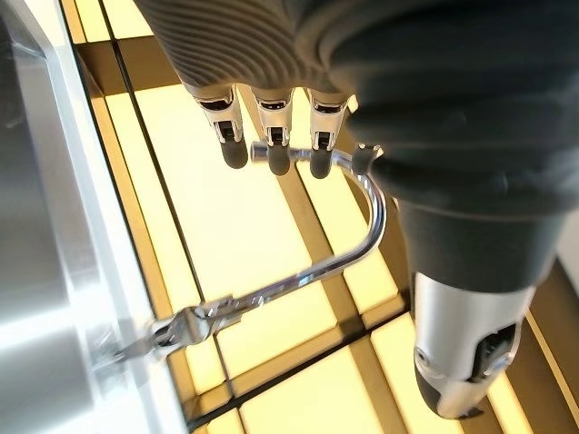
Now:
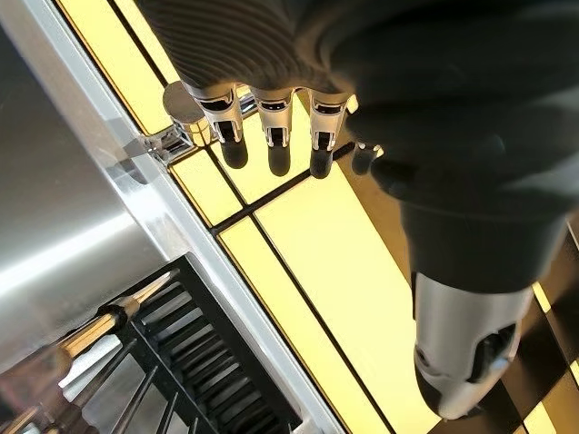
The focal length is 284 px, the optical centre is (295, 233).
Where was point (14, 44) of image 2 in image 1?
[57, 241]
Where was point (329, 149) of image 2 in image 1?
on the gripper
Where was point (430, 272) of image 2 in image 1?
on the gripper
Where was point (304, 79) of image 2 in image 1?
on the gripper
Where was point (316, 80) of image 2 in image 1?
on the gripper
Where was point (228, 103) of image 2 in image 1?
on the gripper
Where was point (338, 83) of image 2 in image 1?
on the gripper
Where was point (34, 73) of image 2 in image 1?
[65, 270]
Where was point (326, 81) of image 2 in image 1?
on the gripper
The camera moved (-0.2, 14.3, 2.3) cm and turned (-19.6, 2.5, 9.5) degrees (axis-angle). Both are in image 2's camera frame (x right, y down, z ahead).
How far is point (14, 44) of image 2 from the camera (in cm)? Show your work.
In image 1: (57, 241)
Lens distortion: small
With the camera's turn undone = (57, 241) rotated by (19.6, -2.5, -9.5) degrees = (25, 184)
Disparity in y = 184 - 44 = 140 px
Pixels from centre = 184 - 233 = -49 px
Depth = (focal length * move down - pixels from centre * move ahead) / disparity = (284 * 14.3 - (-49) * 2.3) / 140 = (4061.2 - (-112.7)) / 140 = 4173.9 / 140 = 29.8 cm
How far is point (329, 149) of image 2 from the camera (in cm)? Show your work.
In image 1: it moves with the camera, so can't triangulate
Depth by eye: about 18.2 cm
